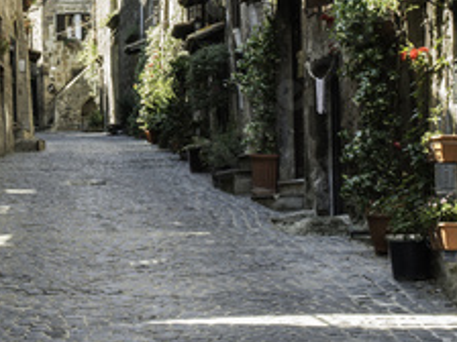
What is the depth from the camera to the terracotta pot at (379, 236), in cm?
971.1
